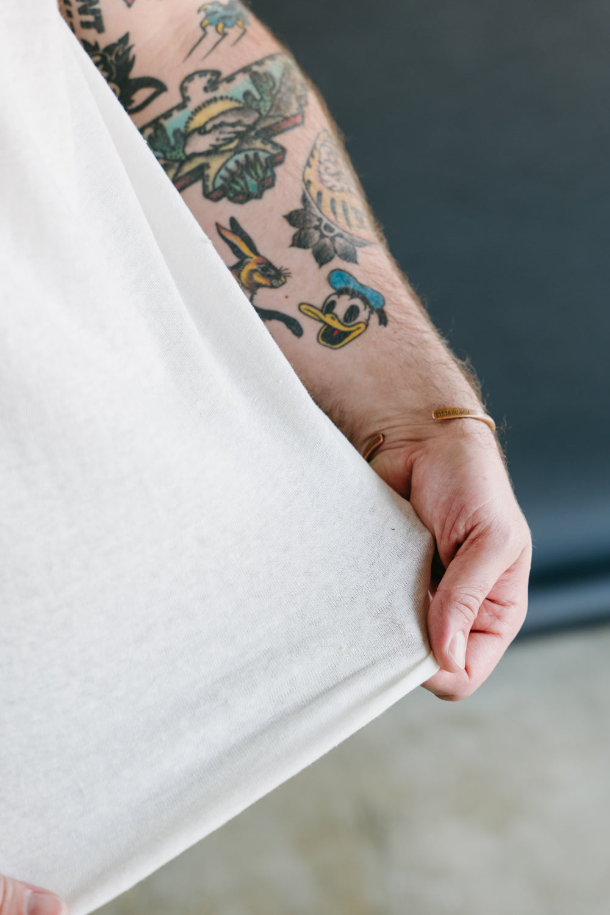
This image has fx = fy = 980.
Please compute the straight-line distance between the gold bracelet near (463, 415) and the point at (178, 138). Measure in millimeters.
207 millimeters

For this image, determine the depth of the gold bracelet near (463, 415). Measure in millimeters.
465 millimeters

So how far away from us is the point at (178, 138) in this picture, in millimeters?
509 millimeters

What's the camera's distance to the point at (58, 281), in millimeters?
363 millimeters

Along the viewing direction, how far away is the point at (377, 584), in millimeters?
415 millimeters

Give the 3D distance separating the point at (377, 584) and the point at (2, 514). Measure in millimeters.
156 millimeters

For this image, determine the depth of the point at (2, 514). Measure in millimeters.
354 millimeters

